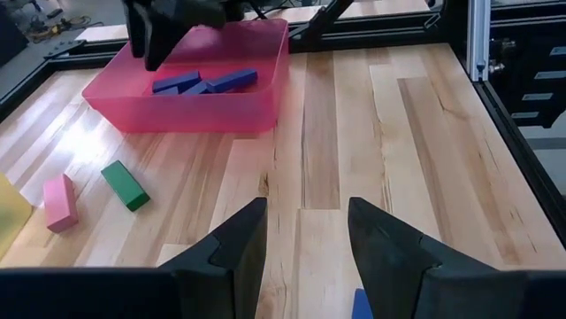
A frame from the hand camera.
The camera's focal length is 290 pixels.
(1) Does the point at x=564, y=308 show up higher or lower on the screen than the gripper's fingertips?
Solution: lower
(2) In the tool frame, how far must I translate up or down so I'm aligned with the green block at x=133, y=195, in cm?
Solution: 8.7 down
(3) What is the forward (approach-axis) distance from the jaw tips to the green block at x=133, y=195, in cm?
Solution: 18.8
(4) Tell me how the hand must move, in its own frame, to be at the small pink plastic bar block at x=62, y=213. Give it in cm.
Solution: 25.5 to the left, 10.4 down, 17.6 forward
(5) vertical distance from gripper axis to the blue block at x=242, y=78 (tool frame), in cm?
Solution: 2.6 up
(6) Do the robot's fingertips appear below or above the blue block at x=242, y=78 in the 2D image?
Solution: below
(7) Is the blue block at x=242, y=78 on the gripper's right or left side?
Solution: left
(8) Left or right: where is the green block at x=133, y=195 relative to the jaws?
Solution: left
